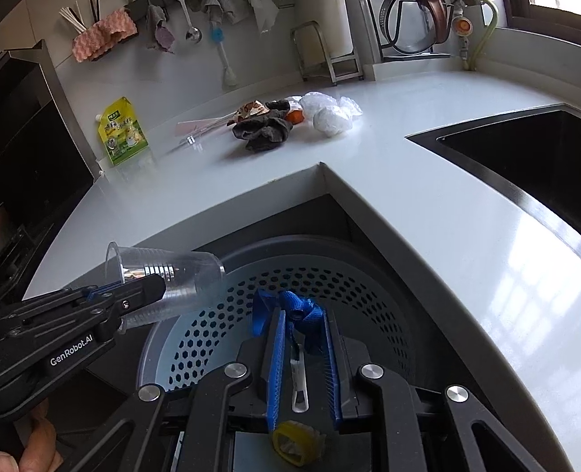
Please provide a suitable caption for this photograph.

A black robotic gripper operates beside a white counter with assorted items on it.

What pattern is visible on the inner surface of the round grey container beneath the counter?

The inner surface has a regular pattern of small round holes.

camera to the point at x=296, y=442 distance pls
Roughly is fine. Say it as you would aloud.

Twelve inches.

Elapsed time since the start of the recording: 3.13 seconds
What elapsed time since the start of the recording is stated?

3.13 seconds

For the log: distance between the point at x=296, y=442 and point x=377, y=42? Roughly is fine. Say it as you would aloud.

Thirty inches.

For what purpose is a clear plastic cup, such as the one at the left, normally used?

Holding drinks

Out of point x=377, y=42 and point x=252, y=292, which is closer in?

Point x=252, y=292.

